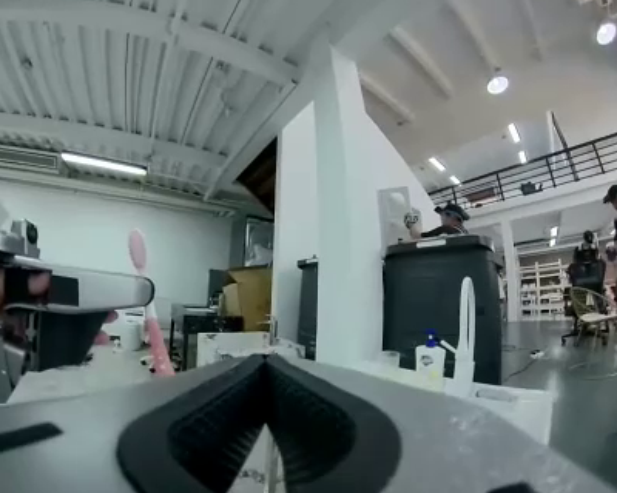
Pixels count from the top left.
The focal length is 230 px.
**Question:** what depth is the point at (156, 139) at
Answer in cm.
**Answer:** 243.9

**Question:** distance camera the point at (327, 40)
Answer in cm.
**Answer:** 131.1

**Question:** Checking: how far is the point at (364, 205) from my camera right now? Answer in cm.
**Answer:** 115.0

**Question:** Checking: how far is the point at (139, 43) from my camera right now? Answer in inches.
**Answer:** 46.7

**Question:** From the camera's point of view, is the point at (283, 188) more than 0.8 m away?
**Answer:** Yes.

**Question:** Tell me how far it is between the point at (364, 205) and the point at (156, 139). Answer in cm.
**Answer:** 283.3

